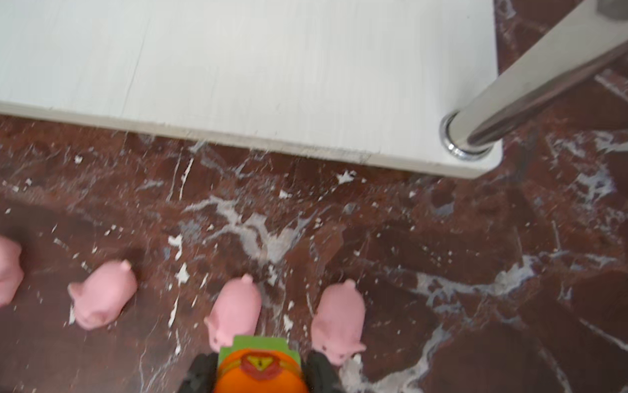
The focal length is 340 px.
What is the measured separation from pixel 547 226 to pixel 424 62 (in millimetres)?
152

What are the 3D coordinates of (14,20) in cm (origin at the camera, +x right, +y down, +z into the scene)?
(-21.4, -11.8, 20.1)

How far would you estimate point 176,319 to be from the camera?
9.14 inches

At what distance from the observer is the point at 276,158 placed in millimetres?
272

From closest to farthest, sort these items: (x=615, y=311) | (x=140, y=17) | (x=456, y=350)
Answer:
(x=140, y=17)
(x=456, y=350)
(x=615, y=311)

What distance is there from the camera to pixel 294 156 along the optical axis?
27.4 centimetres

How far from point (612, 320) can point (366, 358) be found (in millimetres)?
170

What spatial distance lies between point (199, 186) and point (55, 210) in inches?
4.56

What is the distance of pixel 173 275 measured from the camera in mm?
239

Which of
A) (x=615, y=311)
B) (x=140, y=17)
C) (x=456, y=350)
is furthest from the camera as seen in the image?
(x=615, y=311)

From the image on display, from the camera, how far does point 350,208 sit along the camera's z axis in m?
0.270

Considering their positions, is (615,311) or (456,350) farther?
(615,311)

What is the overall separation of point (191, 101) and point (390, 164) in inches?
5.19

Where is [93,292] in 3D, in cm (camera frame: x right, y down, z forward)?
(-14.6, 6.0, 20.5)

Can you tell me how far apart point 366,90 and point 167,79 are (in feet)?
0.425

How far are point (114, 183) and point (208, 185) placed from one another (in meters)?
0.077

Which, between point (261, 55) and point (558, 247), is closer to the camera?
point (261, 55)

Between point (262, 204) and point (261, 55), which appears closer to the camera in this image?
point (261, 55)

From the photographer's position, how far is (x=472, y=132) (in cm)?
20.2

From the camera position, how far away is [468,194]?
0.932 ft

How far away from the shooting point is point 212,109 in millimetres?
205

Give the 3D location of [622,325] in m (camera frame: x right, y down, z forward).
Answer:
(0.203, 0.079, 0.274)

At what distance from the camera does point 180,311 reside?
0.768 feet
